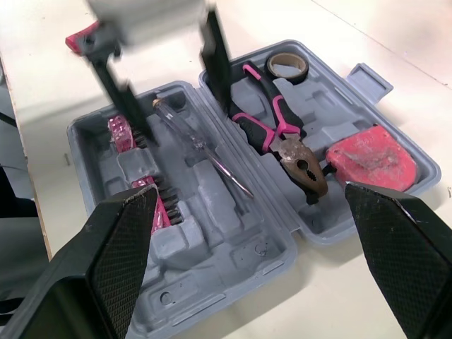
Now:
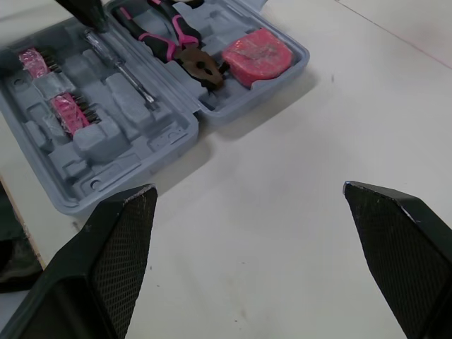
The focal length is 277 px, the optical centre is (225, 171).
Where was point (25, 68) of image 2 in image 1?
[112, 140]
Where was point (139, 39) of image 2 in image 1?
[233, 119]
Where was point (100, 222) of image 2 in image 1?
on the gripper
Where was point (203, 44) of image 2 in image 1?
[304, 134]
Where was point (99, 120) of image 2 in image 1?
[181, 219]
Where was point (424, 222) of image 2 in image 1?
on the gripper
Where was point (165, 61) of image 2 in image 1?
[261, 152]
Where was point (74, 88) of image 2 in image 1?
[158, 171]
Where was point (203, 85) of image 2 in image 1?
[302, 191]
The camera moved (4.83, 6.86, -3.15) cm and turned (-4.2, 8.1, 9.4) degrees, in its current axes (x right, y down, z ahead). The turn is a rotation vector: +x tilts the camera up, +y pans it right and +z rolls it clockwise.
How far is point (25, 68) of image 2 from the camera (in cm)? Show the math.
Same point in image 1: (112, 140)
Lens distortion: small
Corrected for the turn = (112, 140) rotated by (4.2, -8.1, -9.4) degrees = (56, 140)
Parallax in y = 140 - 68 = 72 px
Pixels from centre = 140 - 171 = -31 px
Depth = (focal length × move down - pixels from centre × move ahead) / parallax = (277 × 6.86 - (-31) × (-3.15)) / 72 = (1900.22 - 97.65) / 72 = 1802.57 / 72 = 25.0 cm
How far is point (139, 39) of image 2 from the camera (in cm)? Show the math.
Same point in image 1: (233, 119)
Lens distortion: small
Corrected for the turn = (233, 119) rotated by (4.2, -8.1, -9.4) degrees = (183, 100)
Parallax in y = 100 - 39 = 61 px
Pixels from centre = 100 - 171 = -71 px
Depth = (focal length × move down - pixels from centre × move ahead) / parallax = (277 × 6.86 - (-71) × (-3.15)) / 61 = (1900.22 - 223.65) / 61 = 1676.57 / 61 = 27.5 cm
